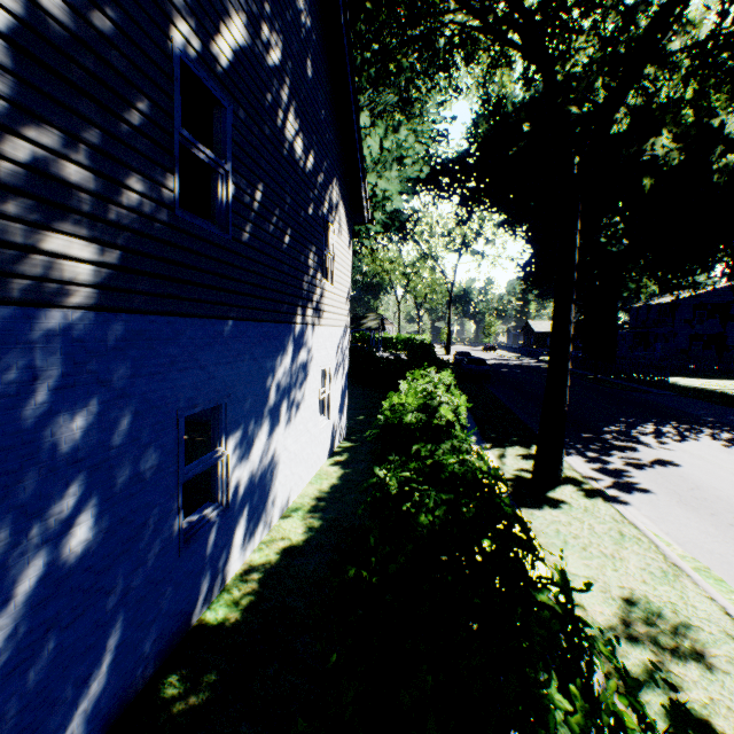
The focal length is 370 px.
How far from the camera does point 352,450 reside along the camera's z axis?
1057 cm

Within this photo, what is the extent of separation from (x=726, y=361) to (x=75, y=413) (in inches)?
2313

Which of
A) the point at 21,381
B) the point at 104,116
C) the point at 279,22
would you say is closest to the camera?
the point at 21,381

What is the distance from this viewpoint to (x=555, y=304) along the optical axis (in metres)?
8.05

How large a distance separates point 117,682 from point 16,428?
251cm

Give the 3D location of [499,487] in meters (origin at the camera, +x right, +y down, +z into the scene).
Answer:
(1.36, 1.25, 3.78)

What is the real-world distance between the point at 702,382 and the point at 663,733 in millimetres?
42117

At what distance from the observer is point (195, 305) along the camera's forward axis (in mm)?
3945

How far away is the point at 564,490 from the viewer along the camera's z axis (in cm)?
809

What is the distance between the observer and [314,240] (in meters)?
7.78

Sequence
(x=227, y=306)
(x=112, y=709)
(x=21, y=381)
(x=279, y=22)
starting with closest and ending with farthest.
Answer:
1. (x=21, y=381)
2. (x=112, y=709)
3. (x=227, y=306)
4. (x=279, y=22)

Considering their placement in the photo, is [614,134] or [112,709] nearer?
[112,709]

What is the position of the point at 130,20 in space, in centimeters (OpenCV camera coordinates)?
(-189, -277, 293)

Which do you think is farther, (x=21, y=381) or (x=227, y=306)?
(x=227, y=306)

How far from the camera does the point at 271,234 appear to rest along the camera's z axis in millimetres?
5684

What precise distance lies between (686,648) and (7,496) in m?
6.40

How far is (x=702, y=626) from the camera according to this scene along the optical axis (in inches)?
171

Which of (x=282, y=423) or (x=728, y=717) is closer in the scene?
(x=728, y=717)

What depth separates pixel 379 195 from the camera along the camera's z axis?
45.3 ft

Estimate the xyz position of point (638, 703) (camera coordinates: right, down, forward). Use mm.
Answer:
(1103, 1369, 1492)

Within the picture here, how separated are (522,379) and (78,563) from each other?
101 ft

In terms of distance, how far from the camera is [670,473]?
31.8 ft

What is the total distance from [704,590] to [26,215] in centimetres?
825
